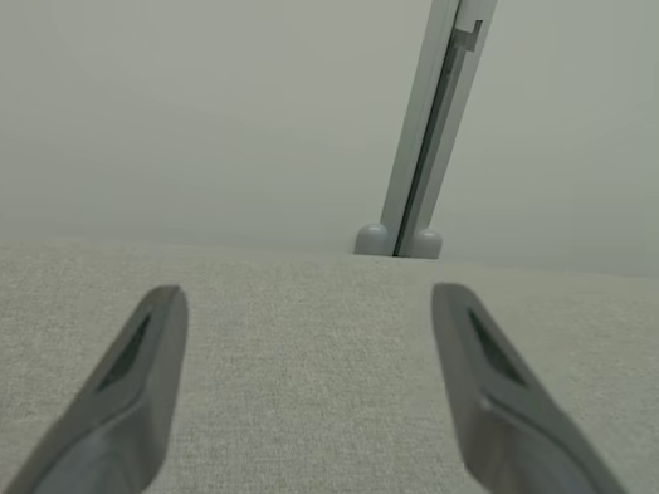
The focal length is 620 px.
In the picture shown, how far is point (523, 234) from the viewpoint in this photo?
848 mm

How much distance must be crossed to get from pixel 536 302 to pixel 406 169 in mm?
376

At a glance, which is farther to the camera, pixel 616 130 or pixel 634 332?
pixel 616 130

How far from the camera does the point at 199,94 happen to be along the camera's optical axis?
69.0 cm

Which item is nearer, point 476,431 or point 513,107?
point 476,431

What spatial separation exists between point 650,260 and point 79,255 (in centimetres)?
80.2

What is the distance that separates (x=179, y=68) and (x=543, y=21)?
1.353ft

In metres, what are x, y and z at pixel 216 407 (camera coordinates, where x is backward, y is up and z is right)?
(-0.286, -0.075, -0.053)

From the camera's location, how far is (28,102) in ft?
2.189

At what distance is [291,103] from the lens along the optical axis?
71.3cm

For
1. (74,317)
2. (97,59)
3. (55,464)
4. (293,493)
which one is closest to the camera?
(55,464)

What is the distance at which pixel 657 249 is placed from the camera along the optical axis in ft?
2.927

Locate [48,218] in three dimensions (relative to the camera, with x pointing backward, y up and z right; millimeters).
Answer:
(-737, 35, -338)

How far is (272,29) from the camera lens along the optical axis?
0.668 meters

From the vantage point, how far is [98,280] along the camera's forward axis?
0.376m

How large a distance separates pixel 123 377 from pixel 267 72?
0.643 metres

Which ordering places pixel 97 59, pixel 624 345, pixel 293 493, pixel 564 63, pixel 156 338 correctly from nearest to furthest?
pixel 156 338 → pixel 293 493 → pixel 624 345 → pixel 97 59 → pixel 564 63

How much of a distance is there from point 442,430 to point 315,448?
64 millimetres

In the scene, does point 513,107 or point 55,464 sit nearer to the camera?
point 55,464

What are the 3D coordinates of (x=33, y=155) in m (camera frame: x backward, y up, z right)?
(-0.696, 0.104, -0.337)

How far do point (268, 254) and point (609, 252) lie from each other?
619 millimetres

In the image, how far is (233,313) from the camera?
362mm

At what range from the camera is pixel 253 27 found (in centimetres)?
66.3
